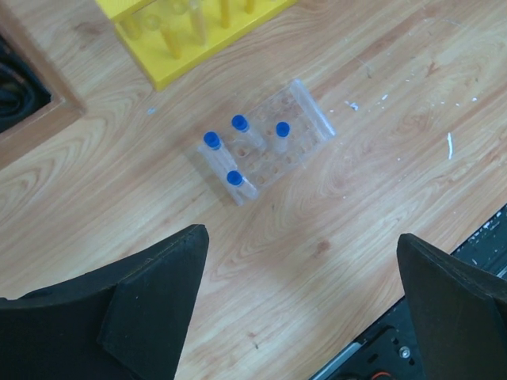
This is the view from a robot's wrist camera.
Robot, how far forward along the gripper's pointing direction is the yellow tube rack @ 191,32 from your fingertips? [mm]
286 millimetres

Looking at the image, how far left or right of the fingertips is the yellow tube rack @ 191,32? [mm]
125 millimetres to the left

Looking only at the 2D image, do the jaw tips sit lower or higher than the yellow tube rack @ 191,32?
lower

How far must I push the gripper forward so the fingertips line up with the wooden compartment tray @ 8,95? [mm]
177 millimetres

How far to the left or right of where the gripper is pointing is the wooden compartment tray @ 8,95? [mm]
268 millimetres to the left

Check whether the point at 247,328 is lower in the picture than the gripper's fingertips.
yes

